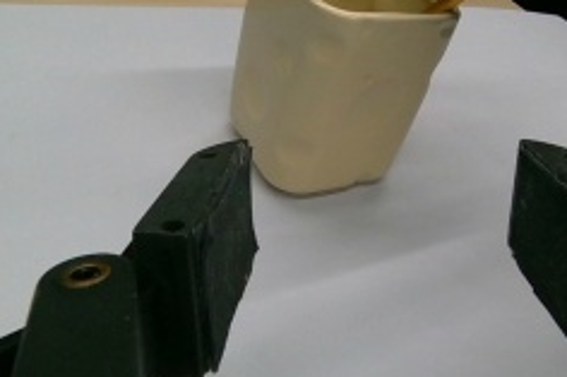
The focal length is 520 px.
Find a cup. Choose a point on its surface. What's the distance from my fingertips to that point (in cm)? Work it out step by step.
Where the fingertips would meet: pixel (397, 190), depth ≈ 11.2 cm
Cup: pixel (342, 46), depth ≈ 21.8 cm
Ahead = object depth - fingertip depth = 21.8 - 11.2 = 10.6 cm
Right of the fingertips ≈ -1.4 cm
Down from the fingertips ≈ -5.8 cm
Straight-line distance = sqrt(ahead^2 + right^2 + down^2) = sqrt(10.6^2 + (-1.4)^2 + (-5.8)^2) = 12.2 cm
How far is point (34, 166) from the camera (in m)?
0.249
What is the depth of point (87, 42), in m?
0.336
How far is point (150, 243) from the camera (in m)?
0.074
